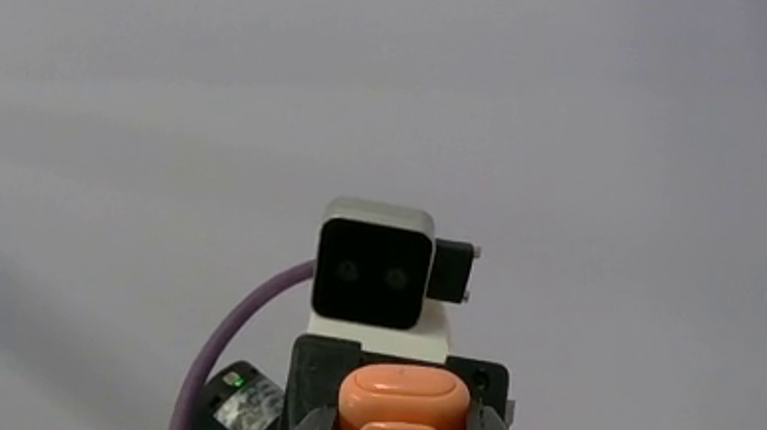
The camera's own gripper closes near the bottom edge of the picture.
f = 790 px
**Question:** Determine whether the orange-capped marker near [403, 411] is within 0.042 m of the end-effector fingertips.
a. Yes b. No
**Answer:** a. Yes

